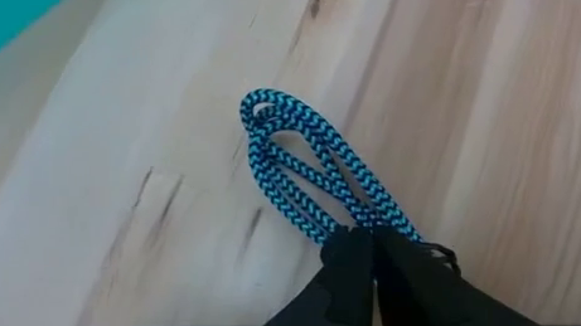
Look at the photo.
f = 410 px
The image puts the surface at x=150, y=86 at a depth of 130 mm.
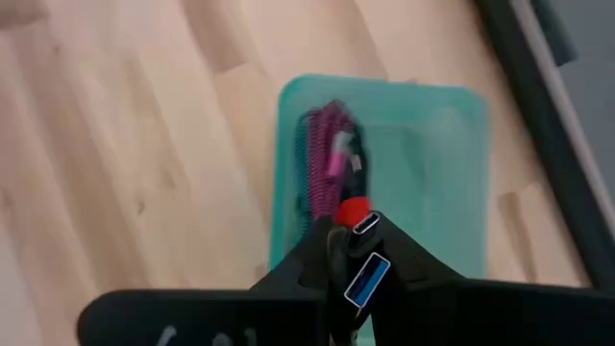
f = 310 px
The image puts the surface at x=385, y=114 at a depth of 245 mm.
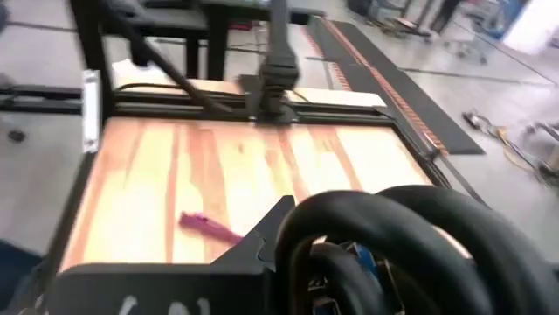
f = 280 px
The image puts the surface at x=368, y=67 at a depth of 3351 mm.
